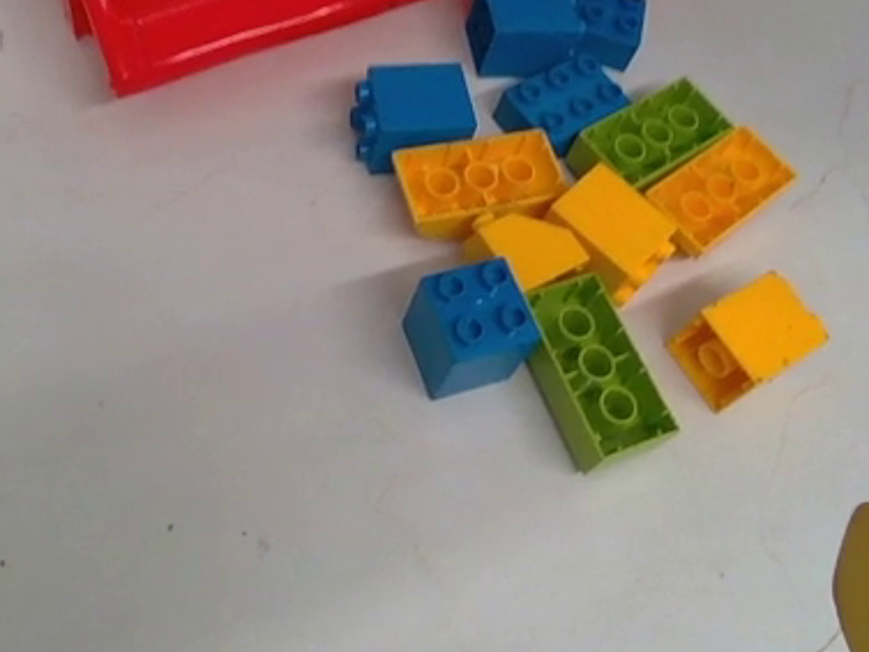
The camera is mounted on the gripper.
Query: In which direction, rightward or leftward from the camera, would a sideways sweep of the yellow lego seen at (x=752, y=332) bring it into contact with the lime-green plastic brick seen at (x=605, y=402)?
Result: leftward
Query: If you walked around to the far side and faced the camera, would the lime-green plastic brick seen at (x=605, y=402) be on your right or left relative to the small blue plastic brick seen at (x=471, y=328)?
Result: left
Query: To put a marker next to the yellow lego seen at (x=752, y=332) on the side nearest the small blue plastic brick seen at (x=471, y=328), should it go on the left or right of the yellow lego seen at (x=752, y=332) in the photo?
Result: left
